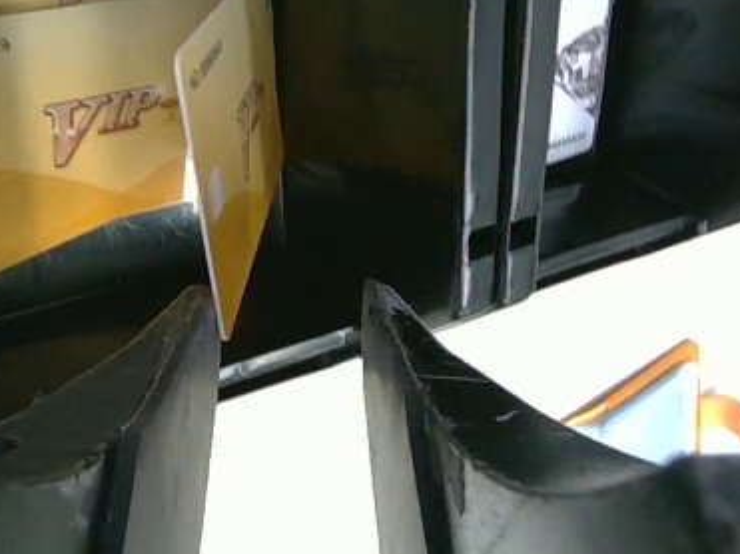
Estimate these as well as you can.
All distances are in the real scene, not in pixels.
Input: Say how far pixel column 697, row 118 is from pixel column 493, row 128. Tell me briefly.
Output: 12.6 centimeters or so.
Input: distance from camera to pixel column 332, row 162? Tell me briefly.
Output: Roughly 19.1 centimeters from the viewpoint.
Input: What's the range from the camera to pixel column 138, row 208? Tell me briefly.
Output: 19.3 centimeters, roughly.
